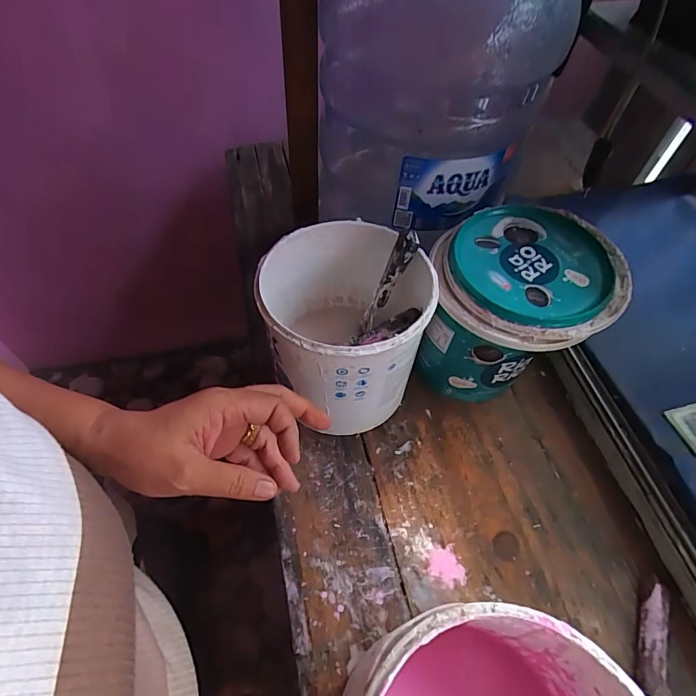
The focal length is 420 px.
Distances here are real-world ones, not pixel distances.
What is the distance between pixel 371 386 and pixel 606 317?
22.7 cm

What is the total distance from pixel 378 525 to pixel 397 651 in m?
0.213

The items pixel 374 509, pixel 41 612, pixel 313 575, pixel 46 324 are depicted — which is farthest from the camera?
pixel 46 324

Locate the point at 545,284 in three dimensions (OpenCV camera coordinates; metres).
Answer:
(0.193, -0.062, 0.427)

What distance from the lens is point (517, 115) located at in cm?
44.2

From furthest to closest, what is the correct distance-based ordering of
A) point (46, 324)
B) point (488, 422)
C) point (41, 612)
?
point (46, 324) > point (488, 422) > point (41, 612)

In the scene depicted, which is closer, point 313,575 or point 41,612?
point 41,612

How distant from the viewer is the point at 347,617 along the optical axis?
40.2cm

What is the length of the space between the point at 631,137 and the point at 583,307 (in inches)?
18.53

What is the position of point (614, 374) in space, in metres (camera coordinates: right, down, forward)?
(0.319, 0.033, 0.523)

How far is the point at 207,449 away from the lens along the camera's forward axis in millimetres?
268

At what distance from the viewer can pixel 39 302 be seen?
1.074 metres

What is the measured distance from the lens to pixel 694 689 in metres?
0.400

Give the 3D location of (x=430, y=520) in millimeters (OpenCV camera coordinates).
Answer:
(90, 190, 463)

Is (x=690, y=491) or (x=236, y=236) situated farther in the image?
(x=236, y=236)

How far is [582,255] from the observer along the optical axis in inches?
17.57

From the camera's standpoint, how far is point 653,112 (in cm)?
67.4

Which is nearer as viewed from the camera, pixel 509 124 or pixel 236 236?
pixel 509 124

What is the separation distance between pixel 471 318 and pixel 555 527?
0.839 feet

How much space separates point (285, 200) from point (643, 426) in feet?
1.913

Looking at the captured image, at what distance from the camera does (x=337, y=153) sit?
60.4 centimetres

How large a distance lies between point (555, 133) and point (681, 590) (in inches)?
26.18

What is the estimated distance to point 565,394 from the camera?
564mm
